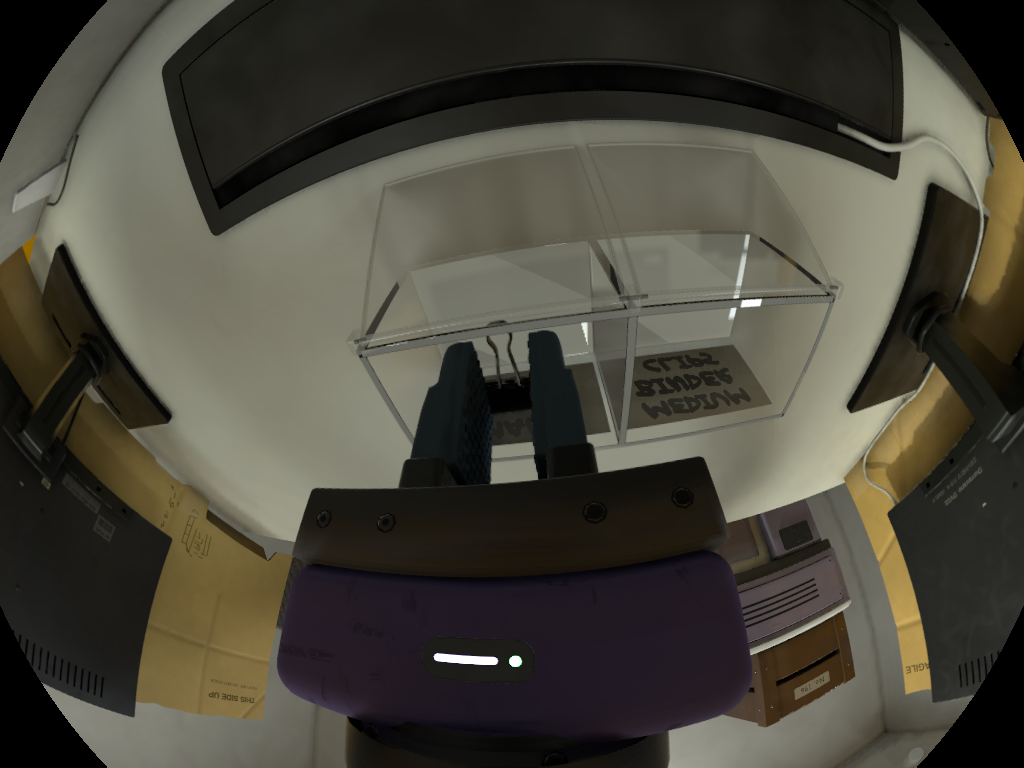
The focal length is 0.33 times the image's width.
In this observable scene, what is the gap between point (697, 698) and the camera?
0.030 metres

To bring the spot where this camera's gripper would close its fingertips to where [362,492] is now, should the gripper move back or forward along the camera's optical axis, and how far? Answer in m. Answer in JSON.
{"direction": "back", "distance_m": 0.060}

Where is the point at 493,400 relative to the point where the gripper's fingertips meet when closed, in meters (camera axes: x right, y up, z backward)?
(-0.006, -0.010, -0.002)

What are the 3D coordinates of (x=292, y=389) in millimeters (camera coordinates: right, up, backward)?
(-150, -4, -196)

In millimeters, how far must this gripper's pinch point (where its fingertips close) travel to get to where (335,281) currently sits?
99

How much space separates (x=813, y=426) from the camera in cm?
23.1

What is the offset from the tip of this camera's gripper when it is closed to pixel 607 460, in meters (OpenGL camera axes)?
(0.075, -0.063, -0.117)

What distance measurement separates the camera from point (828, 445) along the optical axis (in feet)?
0.850

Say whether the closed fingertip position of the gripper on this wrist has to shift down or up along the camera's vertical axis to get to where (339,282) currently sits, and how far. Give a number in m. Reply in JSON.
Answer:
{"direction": "up", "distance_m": 0.046}

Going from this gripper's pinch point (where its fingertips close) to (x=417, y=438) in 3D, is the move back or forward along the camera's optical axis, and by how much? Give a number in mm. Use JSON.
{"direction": "back", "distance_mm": 42}

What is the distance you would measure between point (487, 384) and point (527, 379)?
0.052 feet

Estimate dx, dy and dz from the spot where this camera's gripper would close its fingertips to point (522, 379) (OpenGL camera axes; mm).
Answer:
(5, -2, 2)

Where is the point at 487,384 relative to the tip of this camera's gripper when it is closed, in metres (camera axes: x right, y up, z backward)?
(-0.008, -0.004, 0.000)

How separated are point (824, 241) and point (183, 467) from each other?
2.299ft

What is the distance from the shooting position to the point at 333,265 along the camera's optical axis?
0.139 m

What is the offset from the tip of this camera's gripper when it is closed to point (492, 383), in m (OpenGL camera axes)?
(-0.006, -0.003, 0.000)

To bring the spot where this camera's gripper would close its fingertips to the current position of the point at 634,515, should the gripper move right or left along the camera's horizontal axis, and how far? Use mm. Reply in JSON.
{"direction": "right", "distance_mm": 24}

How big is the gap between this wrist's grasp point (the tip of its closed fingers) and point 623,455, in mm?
154

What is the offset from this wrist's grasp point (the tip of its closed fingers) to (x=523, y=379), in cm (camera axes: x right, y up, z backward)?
(0.6, -0.2, 0.2)
